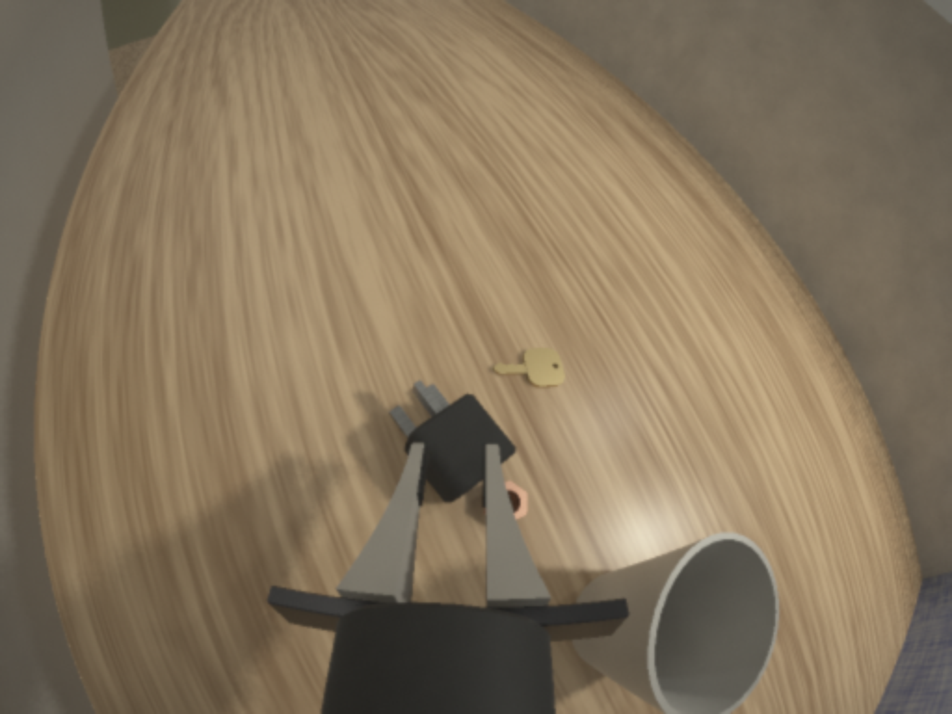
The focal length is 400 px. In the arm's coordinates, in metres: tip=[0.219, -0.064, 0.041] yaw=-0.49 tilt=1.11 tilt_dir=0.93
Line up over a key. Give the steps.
Key: pixel (536, 367)
Spot straight below the gripper: (443, 462)
Gap right in the image ≈ 0.059 m
Gap up in the image ≈ 0.069 m
Image right, in the arm's axes = (cos(yaw), sin(yaw)) = (cos(-0.49), sin(-0.49)) = (0.882, -0.471)
Image up, in the arm's axes = (-sin(yaw), cos(yaw)) = (0.471, 0.882)
Move = gap right × image right + gap up × image up = 0.059 × (0.882, -0.471) + 0.069 × (0.471, 0.882) = (0.085, 0.033) m
New position = tip + move = (0.219, -0.064) + (0.085, 0.033) = (0.304, -0.031) m
Length of the move = √(0.085² + 0.033²) = 0.091 m
Lined up already (within 0.02 m)? 0.091 ≥ 0.02, so no
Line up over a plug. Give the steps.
Plug: pixel (452, 439)
Spot straight below the gripper: (443, 462)
Gap right in the image ≈ 0.003 m
Gap up in the image ≈ 0.011 m
Image right, in the arm's axes = (cos(yaw), sin(yaw)) = (cos(-0.49), sin(-0.49)) = (0.882, -0.471)
Image up, in the arm's axes = (-sin(yaw), cos(yaw)) = (0.471, 0.882)
Move = gap right × image right + gap up × image up = 0.003 × (0.882, -0.471) + 0.011 × (0.471, 0.882) = (0.008, 0.008) m
New position = tip + move = (0.219, -0.064) + (0.008, 0.008) = (0.227, -0.056) m
Length of the move = √(0.008² + 0.008²) = 0.011 m
Lined up already (within 0.02 m)? 0.011 < 0.02, so yes
